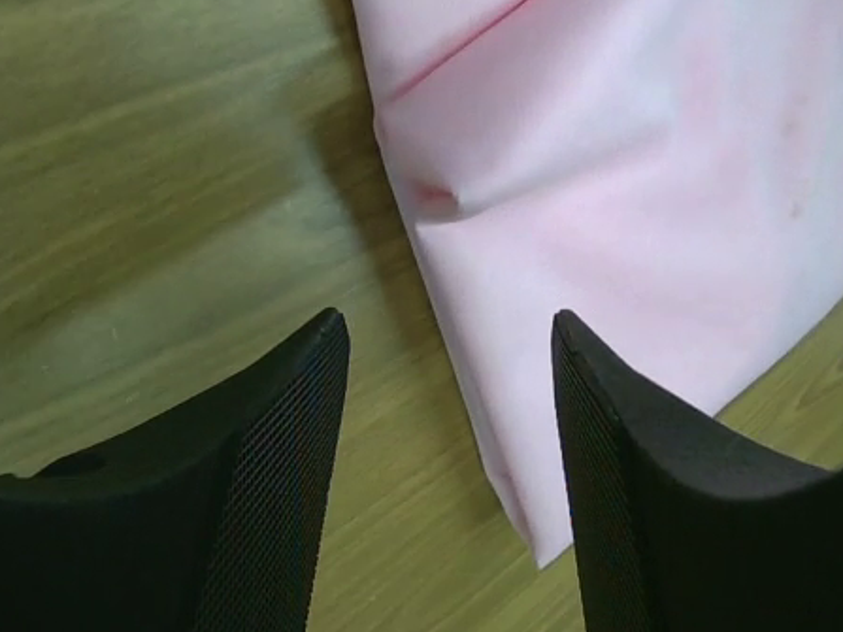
Which way, and how far, should the hand shift sideways to be centered on the pink cloth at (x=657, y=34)? Reply in plain English. -> Measured left/right from the fingertips, the pink cloth sits 0.054 m to the right.
What is the depth gap between the gripper fingertips and the pink cloth, along the approach direction only? Reply in plain English. -> Along the tool axis, the pink cloth sits beyond the tool tip by 0.084 m.
